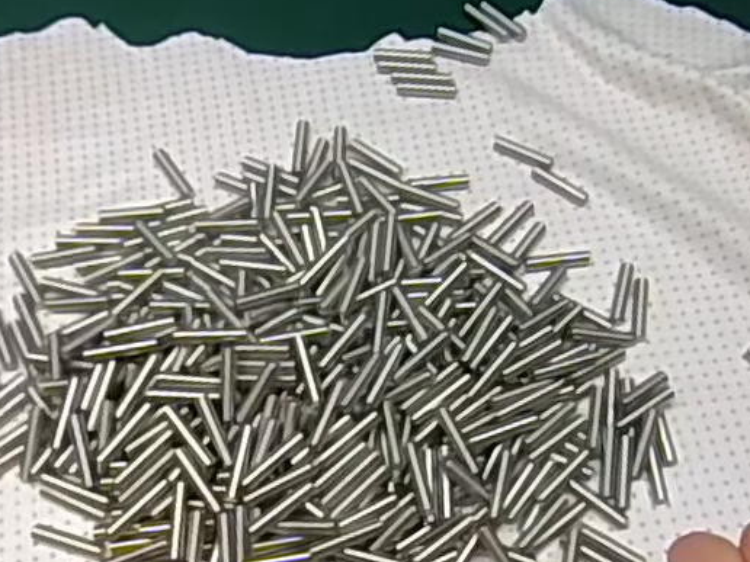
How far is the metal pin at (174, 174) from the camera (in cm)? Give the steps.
Opposite edges: (155, 149), (191, 200)
Real size ≈ 2.3 cm
Size in the image = √((191 − 155)² + (200 − 149)²) = 62 px
Focal length ≈ 920 px
Distance from the camera = focal length × real size ÷ size in the image = 920 × 2.3 ÷ 62 = 34.1 cm
